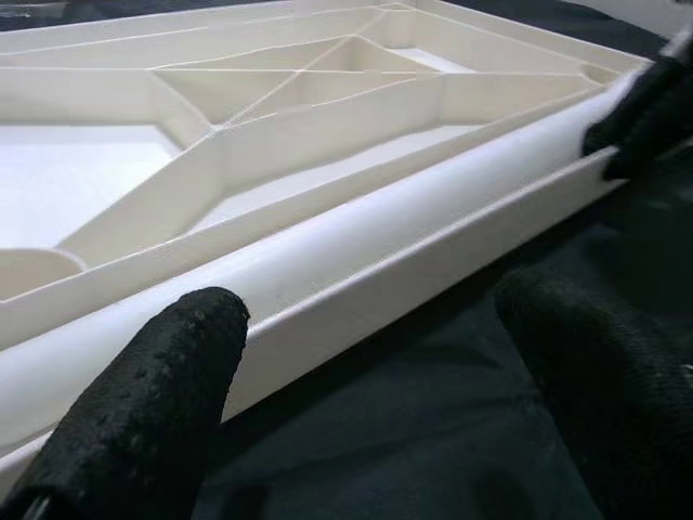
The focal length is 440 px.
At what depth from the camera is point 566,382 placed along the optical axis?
77mm

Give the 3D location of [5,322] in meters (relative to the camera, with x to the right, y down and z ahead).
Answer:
(-0.092, 0.018, 0.116)

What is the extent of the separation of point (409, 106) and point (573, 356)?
0.684 feet

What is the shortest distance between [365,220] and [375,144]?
0.367 ft

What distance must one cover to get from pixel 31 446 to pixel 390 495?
0.096m

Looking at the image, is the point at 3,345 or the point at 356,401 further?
the point at 356,401

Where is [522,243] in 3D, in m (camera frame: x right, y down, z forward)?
(0.079, -0.006, 0.202)

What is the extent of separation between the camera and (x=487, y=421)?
154 millimetres

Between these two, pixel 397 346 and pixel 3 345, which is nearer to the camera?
pixel 3 345

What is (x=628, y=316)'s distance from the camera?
0.231 feet

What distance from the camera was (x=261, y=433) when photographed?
0.481 feet

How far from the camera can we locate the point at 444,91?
0.266m

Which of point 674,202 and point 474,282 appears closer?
point 474,282

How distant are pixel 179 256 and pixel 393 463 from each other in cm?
9.6

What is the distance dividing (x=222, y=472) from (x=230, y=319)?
7.5 cm

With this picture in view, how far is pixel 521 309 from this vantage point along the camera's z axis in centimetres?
9.4

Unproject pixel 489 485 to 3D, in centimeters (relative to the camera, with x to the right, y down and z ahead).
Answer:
(4.4, 7.3, 13.7)

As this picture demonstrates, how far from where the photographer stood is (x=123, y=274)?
12.9 cm

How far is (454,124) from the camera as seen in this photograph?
0.907 feet

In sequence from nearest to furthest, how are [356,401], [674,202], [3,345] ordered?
[3,345]
[356,401]
[674,202]

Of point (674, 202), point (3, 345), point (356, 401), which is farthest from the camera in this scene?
point (674, 202)

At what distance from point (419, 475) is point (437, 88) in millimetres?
212

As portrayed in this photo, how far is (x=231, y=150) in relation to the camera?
208 millimetres
